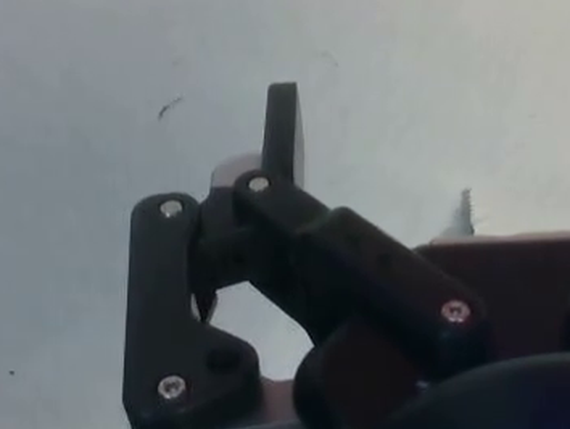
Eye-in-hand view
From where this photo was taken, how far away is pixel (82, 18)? 43.7cm.
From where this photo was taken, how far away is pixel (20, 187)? 49.8cm.
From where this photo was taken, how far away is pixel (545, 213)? 50.8cm.
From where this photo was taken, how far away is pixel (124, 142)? 47.9cm.
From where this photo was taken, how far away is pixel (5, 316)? 55.8cm.
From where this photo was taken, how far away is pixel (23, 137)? 47.8cm.
